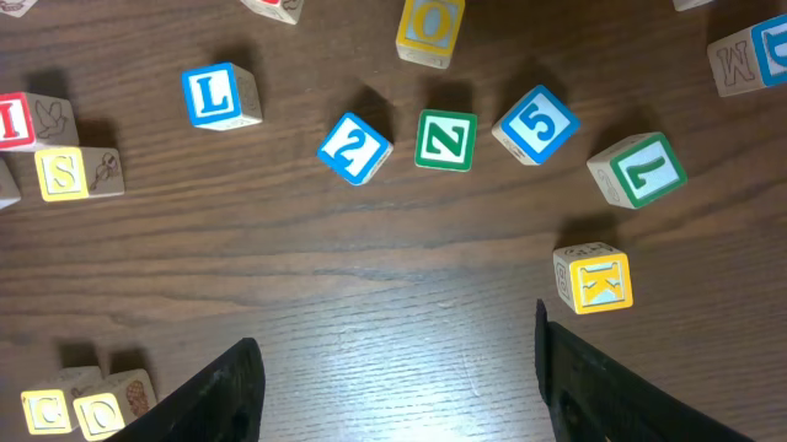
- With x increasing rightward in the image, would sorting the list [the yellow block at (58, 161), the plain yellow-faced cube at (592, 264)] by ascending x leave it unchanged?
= yes
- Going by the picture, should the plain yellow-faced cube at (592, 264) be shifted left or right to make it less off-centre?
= left
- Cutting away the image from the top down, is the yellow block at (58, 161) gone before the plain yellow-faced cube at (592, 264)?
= yes
